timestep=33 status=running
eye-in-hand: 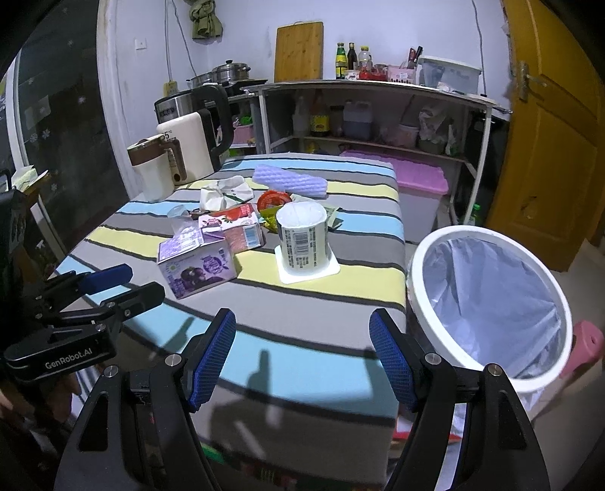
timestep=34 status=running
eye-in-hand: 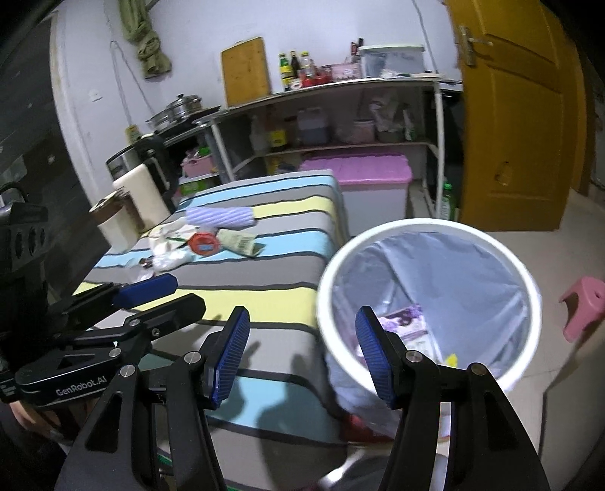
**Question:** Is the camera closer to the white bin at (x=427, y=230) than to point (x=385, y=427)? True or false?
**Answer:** false

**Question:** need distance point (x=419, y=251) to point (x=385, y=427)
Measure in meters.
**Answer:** 0.231 metres

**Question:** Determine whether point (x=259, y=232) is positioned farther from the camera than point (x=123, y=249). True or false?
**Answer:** false

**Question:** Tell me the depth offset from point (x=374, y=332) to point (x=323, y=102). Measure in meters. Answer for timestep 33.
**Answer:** 0.989 metres

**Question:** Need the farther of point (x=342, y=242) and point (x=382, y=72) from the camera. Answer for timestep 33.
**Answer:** point (x=382, y=72)

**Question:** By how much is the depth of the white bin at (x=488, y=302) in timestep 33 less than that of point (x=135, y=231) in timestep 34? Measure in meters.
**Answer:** 0.192 metres

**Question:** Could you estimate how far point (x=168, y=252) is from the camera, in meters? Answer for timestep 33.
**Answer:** 0.193 metres

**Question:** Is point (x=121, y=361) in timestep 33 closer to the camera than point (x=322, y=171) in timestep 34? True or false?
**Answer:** true

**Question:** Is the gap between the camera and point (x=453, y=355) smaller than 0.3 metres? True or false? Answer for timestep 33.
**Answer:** true

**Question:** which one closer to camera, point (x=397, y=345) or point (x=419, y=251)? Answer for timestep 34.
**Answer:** point (x=397, y=345)

